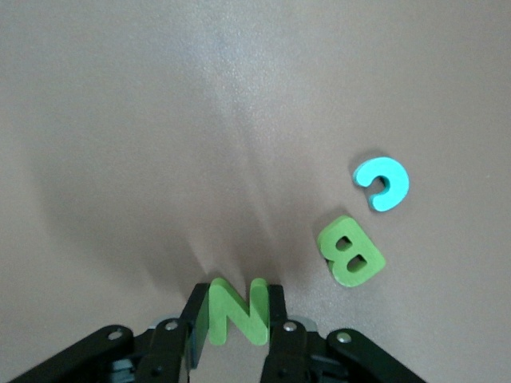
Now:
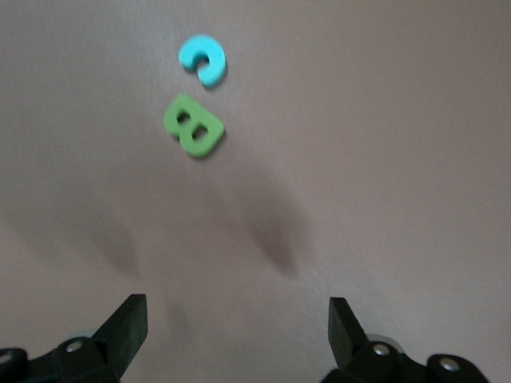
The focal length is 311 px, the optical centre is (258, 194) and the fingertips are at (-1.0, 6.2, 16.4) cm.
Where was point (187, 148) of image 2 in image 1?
[338, 278]
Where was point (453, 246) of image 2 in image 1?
out of view
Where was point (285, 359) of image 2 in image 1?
out of view
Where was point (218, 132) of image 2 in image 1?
[377, 269]
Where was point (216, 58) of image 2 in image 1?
[398, 189]
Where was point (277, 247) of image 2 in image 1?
out of view
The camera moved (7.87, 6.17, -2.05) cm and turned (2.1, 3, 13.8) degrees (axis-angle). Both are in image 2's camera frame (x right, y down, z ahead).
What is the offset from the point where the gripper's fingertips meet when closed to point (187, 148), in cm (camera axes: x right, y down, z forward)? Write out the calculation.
Same point in image 1: (338, 278)
Lens distortion: small
Corrected for the turn = (338, 278) rotated by (-2.1, -3, -13.8) degrees = (341, 269)
Disparity in x = 341 - 187 = 154 px
Pixels from centre = 341 - 258 = 83 px
Depth = (focal length * move right - pixels from centre * move ahead) / disparity = (311 * 7.87 - 83 * (-2.05)) / 154 = (2447.57 - (-170.15)) / 154 = 2617.72 / 154 = 17.0 cm
Right of the camera = (x - centre x) * depth / focal length = (187 - 258) * 17.0 / 311 = -3.9 cm
Down from the camera = (y - centre y) * depth / focal length = (148 - 194) * 17.0 / 311 = -2.5 cm
Offset = (right, down, depth) - fingertips = (-3.9, -2.5, 17.0) - (-1.0, 6.2, 16.4) = (-2.9, -8.7, 0.6) cm
Would the fingertips close on that exact spot? no
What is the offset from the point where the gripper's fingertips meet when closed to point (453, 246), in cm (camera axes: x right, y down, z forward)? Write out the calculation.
Same point in image 1: out of view, so can't triangulate
Depth ≈ 19.1 cm
Right of the camera ≈ 12.2 cm
Down from the camera ≈ 3.2 cm
Offset = (right, down, depth) - fingertips = (12.2, 3.2, 19.1) - (-1.0, 6.2, 16.4) = (13.2, -3.0, 2.7) cm
Would the fingertips close on that exact spot? no
